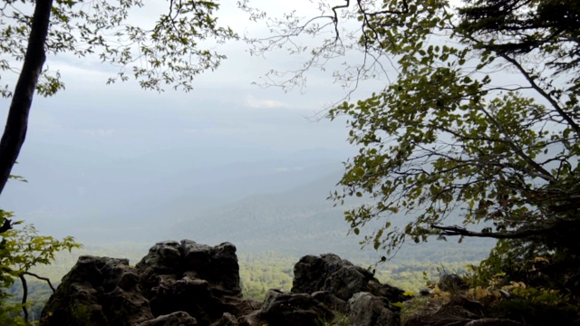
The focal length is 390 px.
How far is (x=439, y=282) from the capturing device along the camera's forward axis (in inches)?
249

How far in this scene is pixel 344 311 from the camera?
300 inches

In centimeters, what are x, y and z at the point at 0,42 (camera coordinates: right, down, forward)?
(-556, -232, 741)

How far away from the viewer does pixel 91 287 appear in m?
8.77

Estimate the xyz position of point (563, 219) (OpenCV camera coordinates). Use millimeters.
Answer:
(3088, 640, 4359)

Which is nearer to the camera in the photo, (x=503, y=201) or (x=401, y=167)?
(x=503, y=201)

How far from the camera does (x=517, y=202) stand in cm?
447

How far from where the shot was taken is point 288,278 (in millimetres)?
76938

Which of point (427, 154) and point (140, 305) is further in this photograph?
point (140, 305)

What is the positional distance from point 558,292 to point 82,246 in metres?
6.57

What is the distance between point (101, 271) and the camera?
361 inches

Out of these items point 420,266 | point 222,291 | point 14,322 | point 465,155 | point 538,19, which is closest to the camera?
point 14,322

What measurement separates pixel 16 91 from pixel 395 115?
16.8 ft

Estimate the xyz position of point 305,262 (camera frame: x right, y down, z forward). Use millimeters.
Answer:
(444, 2778, 10797)

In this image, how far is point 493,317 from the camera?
446cm

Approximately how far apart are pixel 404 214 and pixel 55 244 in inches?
208

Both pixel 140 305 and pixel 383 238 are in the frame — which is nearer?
pixel 383 238

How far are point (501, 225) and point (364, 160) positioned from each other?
2.27 metres

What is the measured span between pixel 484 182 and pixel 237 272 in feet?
24.2

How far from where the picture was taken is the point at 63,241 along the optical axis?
6.21m

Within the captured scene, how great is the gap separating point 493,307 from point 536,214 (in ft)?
4.01

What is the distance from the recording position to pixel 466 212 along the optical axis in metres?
6.36

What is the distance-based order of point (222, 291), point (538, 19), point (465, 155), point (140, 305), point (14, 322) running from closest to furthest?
point (14, 322)
point (538, 19)
point (465, 155)
point (140, 305)
point (222, 291)
